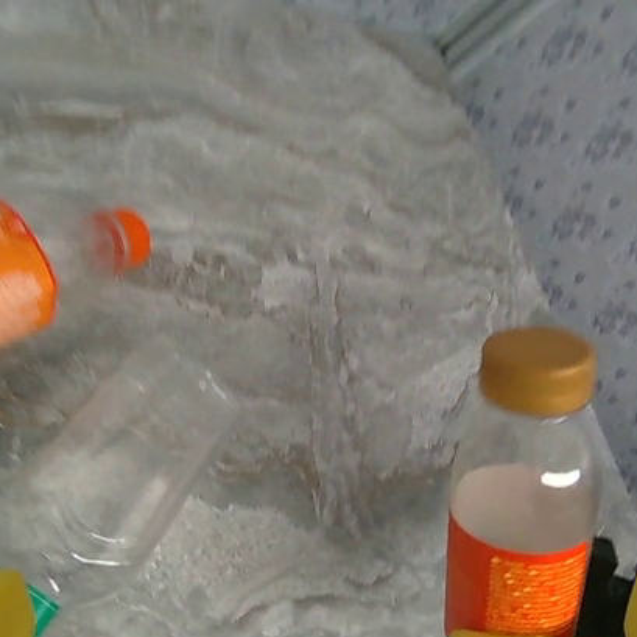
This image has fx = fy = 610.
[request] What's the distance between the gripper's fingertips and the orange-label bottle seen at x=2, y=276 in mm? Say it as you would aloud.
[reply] Two hundred four millimetres.
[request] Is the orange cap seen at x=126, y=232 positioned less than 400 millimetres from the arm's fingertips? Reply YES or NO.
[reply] YES.
